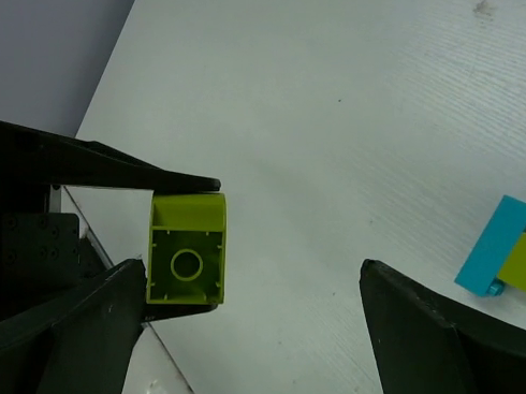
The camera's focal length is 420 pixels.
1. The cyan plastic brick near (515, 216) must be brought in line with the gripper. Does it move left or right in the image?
left
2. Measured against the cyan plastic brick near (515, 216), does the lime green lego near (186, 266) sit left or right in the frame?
left
